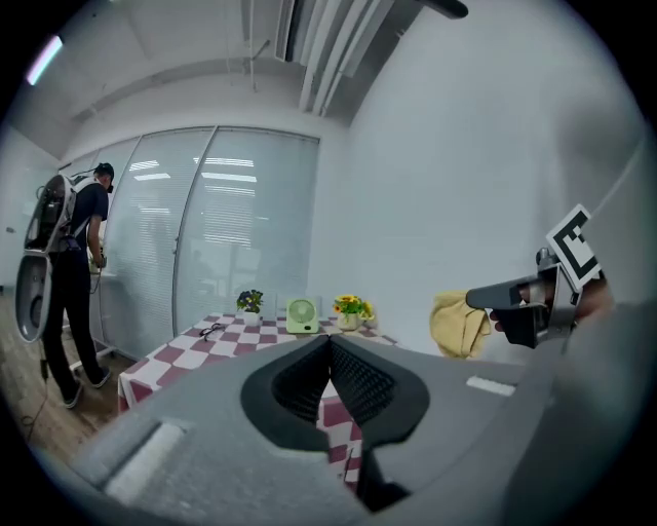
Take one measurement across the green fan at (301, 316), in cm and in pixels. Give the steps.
Physical span: about 13.3 cm
Edge pixels: (285, 316), (317, 316)
Span in pixels = 317 - 285 = 32 px
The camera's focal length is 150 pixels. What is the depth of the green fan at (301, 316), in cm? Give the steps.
Depth = focal length * physical span / span in pixels = 150 * 13.3 / 32 = 62.3 cm
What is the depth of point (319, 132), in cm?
132.3
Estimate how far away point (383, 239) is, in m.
0.731
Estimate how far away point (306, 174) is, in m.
1.274
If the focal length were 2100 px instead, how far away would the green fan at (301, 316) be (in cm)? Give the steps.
Depth = focal length * physical span / span in pixels = 2100 * 13.3 / 32 = 872.8 cm
